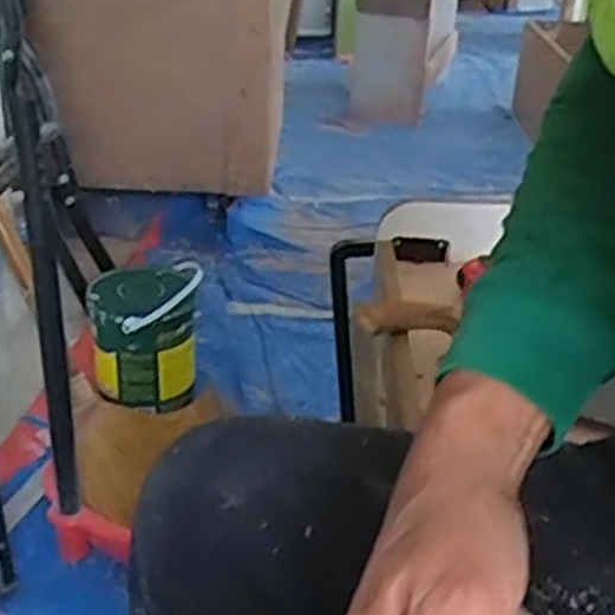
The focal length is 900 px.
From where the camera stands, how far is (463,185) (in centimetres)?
251.0

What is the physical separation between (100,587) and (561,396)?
2.777ft

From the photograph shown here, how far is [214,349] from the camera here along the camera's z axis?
1.640 metres

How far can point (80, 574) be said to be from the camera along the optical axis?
110.9 centimetres

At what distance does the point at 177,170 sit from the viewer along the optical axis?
1.959m

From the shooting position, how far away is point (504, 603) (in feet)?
1.008

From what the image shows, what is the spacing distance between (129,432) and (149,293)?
9.07 inches

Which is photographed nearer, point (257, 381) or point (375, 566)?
point (375, 566)

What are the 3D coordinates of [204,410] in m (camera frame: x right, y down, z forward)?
(-0.171, 0.170, 1.479)

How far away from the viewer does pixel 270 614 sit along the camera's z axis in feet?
1.548

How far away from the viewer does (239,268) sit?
1943mm

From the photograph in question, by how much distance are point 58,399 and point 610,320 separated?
0.810 meters

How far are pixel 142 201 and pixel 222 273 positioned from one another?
0.388 meters

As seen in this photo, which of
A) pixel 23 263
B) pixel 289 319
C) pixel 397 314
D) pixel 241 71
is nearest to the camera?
pixel 397 314

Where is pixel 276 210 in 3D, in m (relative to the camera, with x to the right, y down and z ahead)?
(-0.076, -0.236, 2.217)

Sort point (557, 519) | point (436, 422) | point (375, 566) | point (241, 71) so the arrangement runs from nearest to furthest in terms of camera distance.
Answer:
point (375, 566) → point (436, 422) → point (557, 519) → point (241, 71)

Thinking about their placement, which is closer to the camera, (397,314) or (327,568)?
(327,568)

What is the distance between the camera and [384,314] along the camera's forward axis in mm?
873

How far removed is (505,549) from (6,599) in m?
0.897

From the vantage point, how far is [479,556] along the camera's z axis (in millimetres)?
314

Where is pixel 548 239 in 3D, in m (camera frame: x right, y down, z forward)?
(0.107, -0.030, 0.407)

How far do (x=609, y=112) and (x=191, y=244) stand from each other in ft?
5.383

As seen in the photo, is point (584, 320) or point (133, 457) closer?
point (584, 320)
